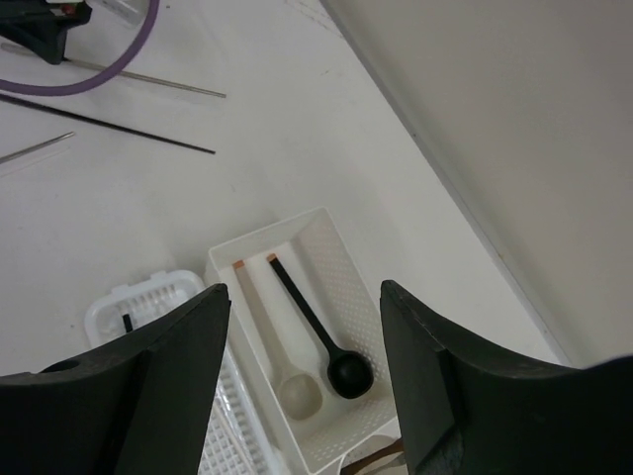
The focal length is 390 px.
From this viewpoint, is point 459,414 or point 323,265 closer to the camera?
point 459,414

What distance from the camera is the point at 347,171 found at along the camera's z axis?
515mm

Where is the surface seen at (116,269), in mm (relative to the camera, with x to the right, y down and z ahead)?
(-204, 30, 392)

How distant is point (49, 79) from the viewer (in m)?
0.43

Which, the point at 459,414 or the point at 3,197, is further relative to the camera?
the point at 3,197

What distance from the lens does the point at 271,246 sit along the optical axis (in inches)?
17.25

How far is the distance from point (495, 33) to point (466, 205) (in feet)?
0.74

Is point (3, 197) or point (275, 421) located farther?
point (3, 197)

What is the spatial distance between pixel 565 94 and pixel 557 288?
0.833 feet

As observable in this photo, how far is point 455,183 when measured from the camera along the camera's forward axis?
57.3 cm

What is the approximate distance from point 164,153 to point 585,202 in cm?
47.9

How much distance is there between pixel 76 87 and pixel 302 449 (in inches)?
17.99

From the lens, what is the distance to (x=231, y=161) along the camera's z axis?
468 mm

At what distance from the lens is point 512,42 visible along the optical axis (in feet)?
1.38

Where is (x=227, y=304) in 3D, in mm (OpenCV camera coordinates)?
(-34, 24, 147)

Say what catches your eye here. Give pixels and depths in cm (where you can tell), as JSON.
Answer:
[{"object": "white square box", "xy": [341, 252], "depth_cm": 38.4}, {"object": "mesh basket", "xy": [149, 302]}, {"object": "black spoon", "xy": [348, 371], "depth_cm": 40.8}, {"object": "beige spoon", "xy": [298, 380], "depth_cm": 40.5}]

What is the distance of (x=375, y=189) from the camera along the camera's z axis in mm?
520

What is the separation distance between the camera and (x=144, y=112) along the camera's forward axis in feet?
1.49
